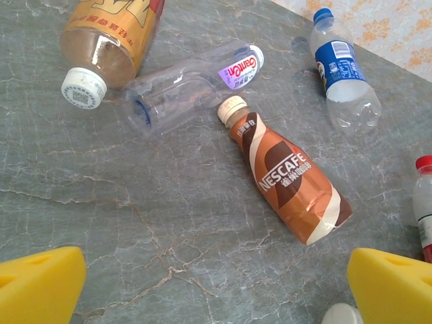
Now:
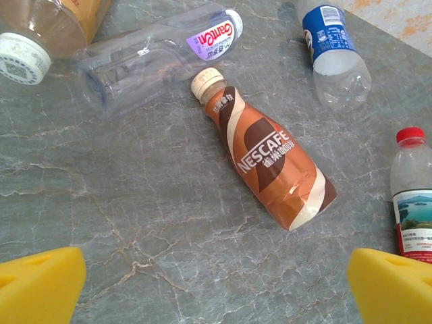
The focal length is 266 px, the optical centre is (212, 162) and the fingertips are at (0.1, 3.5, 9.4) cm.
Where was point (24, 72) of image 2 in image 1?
[87, 98]
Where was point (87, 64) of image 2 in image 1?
[138, 92]
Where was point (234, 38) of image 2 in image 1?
[257, 69]
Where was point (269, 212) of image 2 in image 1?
[288, 227]
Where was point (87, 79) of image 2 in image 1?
[135, 104]
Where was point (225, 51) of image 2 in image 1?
[249, 81]
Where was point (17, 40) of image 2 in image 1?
[84, 73]
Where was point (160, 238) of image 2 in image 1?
[193, 246]
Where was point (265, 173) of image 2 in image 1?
[284, 192]
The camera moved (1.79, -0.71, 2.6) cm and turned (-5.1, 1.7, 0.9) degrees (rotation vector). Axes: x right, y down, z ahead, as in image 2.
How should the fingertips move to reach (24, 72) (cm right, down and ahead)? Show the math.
Same point in image 1: (87, 98)
Lens distortion: small
With the camera's turn undone = (87, 98) rotated by (5.1, -1.7, -0.9) degrees = (73, 73)
Shift in x = 73 - 24 = 49 px
Pixels from centre = 73 - 212 = -139 px
Depth = (focal length * move right - pixels from centre * move ahead) / shift = (266 * 1.79 - (-139) * 2.6) / 49 = (476.14 - (-361.4)) / 49 = 837.54 / 49 = 17.1 cm
Right of the camera ≈ -12.2 cm
Down from the camera ≈ -5.9 cm
From the fingertips = (right, down, depth) - fingertips = (-12.2, -5.9, 17.1) - (0.1, 3.5, 9.4) = (-12.3, -9.4, 7.7) cm
Between the fingers? no
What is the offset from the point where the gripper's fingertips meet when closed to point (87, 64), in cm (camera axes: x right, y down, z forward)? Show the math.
Same point in image 1: (138, 92)
Lens distortion: small
With the camera's turn undone = (138, 92) rotated by (5.1, -1.7, -0.9) degrees = (126, 67)
Shift in x = 126 - 87 = 39 px
Pixels from centre = 126 - 212 = -86 px
Depth = (focal length * move right - pixels from centre * move ahead) / shift = (266 * 1.79 - (-86) * 2.6) / 39 = (476.14 - (-223.6)) / 39 = 699.74 / 39 = 17.9 cm
Right of the camera = (x - centre x) * depth / focal length = (87 - 212) * 17.9 / 266 = -8.4 cm
Down from the camera = (y - centre y) * depth / focal length = (64 - 162) * 17.9 / 266 = -6.6 cm
From the fingertips = (right, down, depth) - fingertips = (-8.4, -6.6, 17.9) - (0.1, 3.5, 9.4) = (-8.5, -10.1, 8.5) cm
Between the fingers? no
